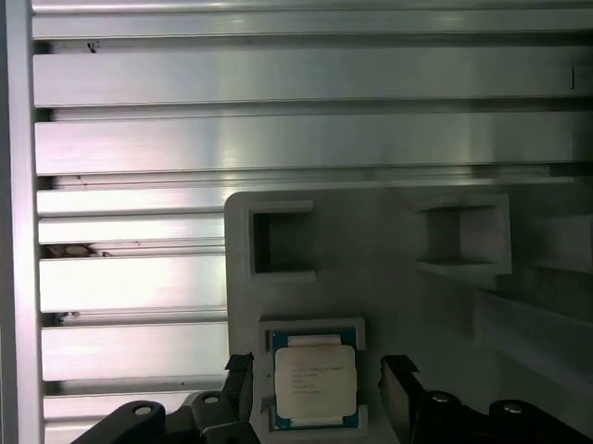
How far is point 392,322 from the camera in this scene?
21.0cm

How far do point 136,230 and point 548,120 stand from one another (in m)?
0.256

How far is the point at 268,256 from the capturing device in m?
0.201

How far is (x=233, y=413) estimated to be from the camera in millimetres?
96

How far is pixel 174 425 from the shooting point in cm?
9.7

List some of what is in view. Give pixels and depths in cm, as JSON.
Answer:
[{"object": "grey tray", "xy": [389, 306], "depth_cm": 21.0}, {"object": "cpu", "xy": [316, 385], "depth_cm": 19.3}]

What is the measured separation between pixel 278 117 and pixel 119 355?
0.549ft

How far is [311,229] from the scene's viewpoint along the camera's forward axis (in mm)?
209

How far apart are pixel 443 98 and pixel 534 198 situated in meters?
0.079

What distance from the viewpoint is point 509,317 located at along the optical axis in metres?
0.181

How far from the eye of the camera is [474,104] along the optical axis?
21.9cm

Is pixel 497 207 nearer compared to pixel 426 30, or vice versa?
pixel 497 207

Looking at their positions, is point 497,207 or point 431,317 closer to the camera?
point 497,207

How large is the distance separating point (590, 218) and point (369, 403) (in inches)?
5.88

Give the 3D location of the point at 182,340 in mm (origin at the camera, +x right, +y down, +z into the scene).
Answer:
(-66, 67, 213)

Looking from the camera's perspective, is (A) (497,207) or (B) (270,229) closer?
(A) (497,207)

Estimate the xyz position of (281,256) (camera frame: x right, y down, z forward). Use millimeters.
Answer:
(-9, 17, 209)

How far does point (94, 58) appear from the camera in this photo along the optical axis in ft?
0.695
